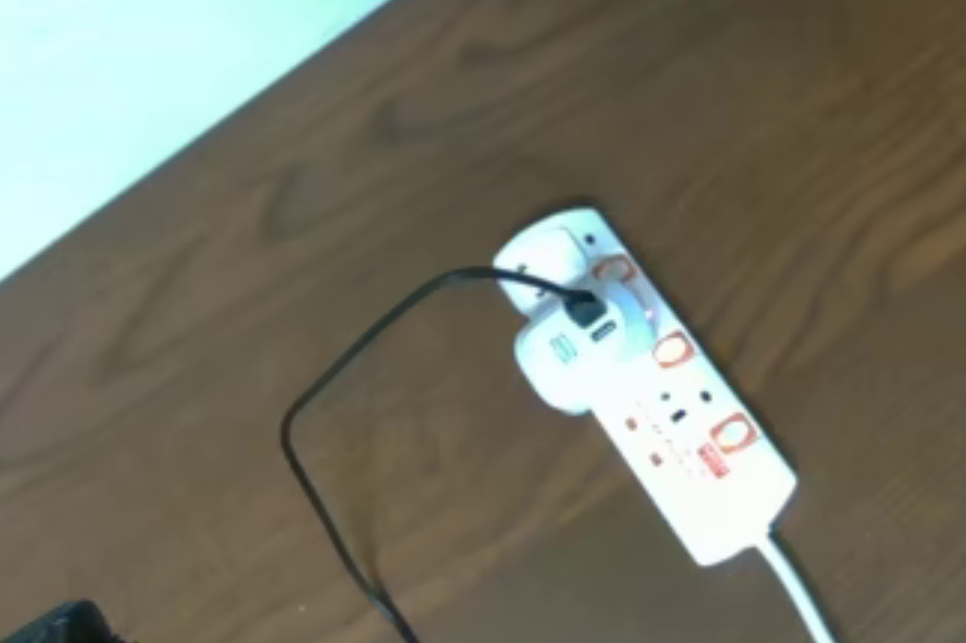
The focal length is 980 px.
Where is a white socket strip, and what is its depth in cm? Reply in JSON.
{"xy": [680, 423], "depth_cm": 49.8}
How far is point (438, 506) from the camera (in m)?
0.543
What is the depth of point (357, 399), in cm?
57.3
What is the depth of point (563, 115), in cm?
59.4
